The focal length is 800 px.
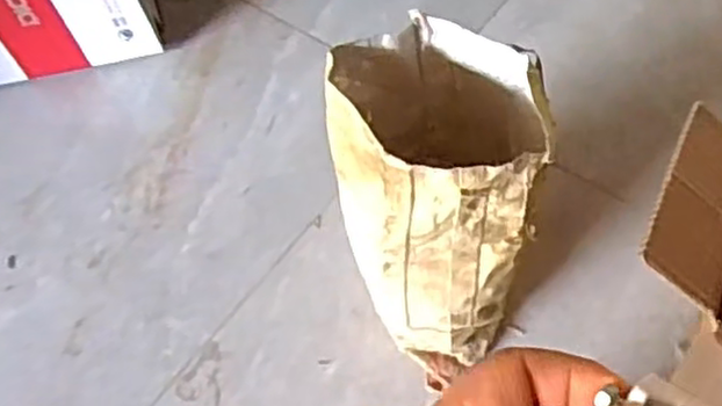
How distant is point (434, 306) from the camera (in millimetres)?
740

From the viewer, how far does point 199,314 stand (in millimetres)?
903

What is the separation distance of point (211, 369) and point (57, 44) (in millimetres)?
503

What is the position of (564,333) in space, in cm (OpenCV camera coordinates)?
(21.2, 13.5, 81.9)

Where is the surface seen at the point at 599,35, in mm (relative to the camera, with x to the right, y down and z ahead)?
(315, -221, 1005)

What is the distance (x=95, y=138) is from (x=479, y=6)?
53.2cm

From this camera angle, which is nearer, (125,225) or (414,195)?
(414,195)

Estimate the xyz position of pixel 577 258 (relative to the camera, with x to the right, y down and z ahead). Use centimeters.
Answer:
(23.2, 5.9, 83.5)

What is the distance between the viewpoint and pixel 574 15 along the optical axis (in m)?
1.042

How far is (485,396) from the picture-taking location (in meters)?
0.236

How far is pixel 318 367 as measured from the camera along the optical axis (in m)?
0.832

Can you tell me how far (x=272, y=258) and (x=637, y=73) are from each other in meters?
0.498

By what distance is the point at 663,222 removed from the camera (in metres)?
0.598

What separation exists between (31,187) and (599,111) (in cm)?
69.5

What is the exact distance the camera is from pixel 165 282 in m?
0.929

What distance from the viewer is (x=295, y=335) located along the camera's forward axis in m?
0.856

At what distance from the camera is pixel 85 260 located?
3.153 feet

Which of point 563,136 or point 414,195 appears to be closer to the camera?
point 414,195

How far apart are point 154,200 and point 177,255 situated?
88 millimetres

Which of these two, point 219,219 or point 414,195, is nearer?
point 414,195

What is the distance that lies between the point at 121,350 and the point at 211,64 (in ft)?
1.321
